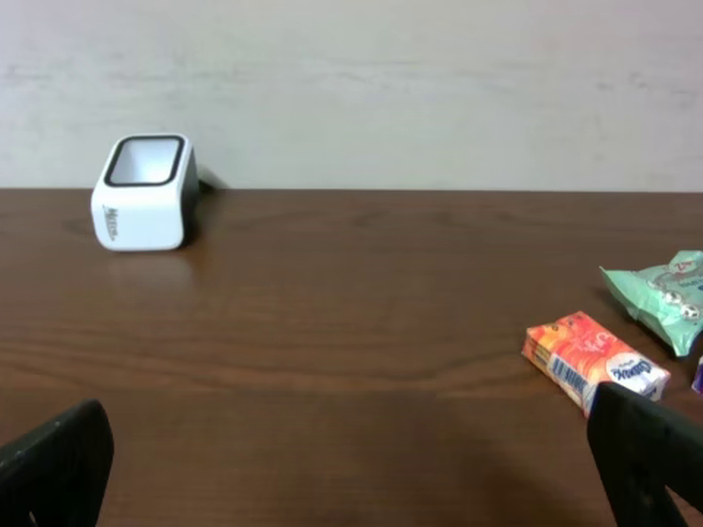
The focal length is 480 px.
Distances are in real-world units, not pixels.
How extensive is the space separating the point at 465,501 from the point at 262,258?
0.952 ft

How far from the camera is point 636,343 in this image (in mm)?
369

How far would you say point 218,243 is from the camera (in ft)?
1.615

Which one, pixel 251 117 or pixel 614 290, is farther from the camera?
pixel 251 117

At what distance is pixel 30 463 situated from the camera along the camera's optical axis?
0.224 ft

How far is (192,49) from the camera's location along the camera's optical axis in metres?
0.515

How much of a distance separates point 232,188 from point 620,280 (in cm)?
44.8

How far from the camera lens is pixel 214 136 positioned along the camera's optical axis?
573mm

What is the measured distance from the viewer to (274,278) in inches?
17.21

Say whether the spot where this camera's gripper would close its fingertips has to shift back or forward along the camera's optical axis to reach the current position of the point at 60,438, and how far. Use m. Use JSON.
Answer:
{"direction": "back", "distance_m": 0.019}

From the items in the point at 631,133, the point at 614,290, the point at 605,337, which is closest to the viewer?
the point at 605,337

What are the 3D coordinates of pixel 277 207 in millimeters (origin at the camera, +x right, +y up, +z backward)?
(-89, 68, -569)

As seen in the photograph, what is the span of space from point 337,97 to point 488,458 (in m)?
0.417

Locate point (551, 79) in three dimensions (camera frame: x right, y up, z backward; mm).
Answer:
(226, 208, -541)

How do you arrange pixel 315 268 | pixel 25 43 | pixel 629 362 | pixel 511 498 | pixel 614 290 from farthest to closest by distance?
pixel 25 43, pixel 315 268, pixel 614 290, pixel 629 362, pixel 511 498

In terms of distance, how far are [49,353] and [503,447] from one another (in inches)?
12.82

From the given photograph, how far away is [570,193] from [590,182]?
0.028 m

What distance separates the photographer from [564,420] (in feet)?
0.998

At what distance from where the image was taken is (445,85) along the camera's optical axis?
545 millimetres

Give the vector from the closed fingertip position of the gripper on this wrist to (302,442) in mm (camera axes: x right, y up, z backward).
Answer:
(-27, -74, -192)

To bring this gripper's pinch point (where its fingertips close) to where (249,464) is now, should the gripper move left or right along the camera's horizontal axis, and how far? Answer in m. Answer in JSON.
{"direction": "left", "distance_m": 0.056}

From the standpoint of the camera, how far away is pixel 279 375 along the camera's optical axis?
0.334 meters

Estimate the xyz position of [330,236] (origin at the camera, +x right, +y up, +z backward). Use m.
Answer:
(-0.023, 0.029, -0.508)

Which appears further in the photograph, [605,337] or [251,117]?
[251,117]

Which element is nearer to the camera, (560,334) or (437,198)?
(560,334)

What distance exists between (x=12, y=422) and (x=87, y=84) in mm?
403

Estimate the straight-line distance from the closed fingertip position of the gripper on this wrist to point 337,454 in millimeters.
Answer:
202
